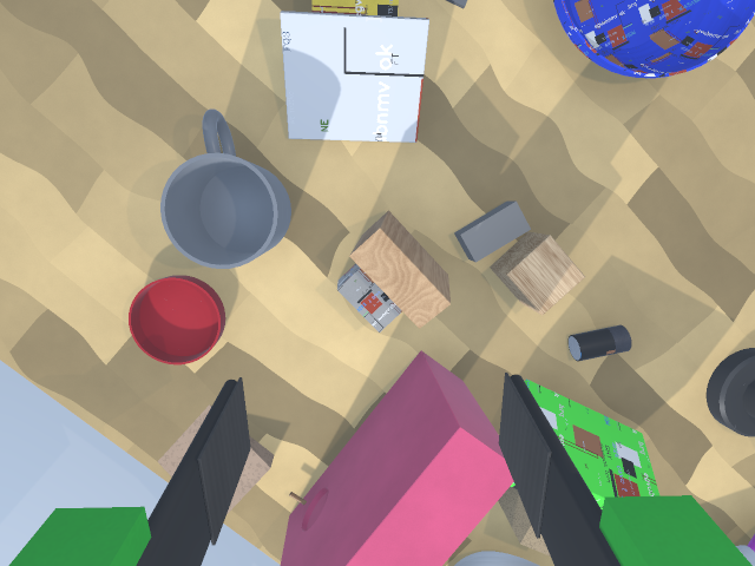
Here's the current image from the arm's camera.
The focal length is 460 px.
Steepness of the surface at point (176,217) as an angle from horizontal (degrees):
90
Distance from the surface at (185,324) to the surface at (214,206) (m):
0.113
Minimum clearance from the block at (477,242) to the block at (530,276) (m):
0.008
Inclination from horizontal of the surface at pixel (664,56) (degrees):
49
